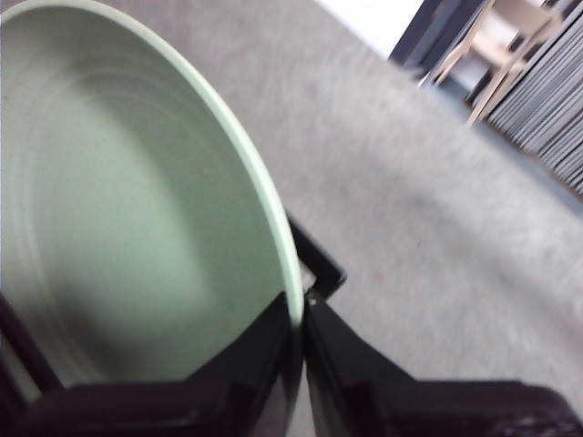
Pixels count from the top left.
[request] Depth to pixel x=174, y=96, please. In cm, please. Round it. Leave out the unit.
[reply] 14
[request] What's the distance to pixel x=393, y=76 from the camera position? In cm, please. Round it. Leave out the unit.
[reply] 79
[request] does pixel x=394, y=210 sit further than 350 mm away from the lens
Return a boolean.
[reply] true
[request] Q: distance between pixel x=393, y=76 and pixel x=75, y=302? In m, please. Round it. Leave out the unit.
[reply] 0.73
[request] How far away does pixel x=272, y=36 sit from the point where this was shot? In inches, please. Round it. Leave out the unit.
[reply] 26
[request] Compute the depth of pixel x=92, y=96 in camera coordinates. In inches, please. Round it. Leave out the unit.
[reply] 6
